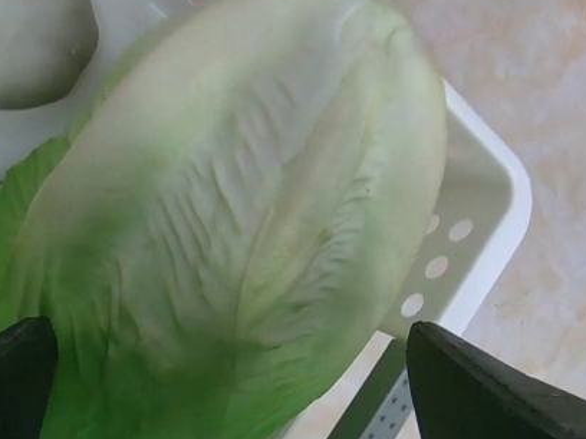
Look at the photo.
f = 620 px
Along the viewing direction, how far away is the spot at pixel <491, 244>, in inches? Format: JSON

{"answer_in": 7.7}

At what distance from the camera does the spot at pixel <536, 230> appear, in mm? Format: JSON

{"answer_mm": 314}

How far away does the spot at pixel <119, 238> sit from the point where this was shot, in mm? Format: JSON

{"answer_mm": 129}

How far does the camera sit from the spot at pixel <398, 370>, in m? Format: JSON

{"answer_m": 0.189}

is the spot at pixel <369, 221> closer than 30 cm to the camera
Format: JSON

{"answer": true}

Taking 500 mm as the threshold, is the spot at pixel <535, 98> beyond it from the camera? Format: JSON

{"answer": false}

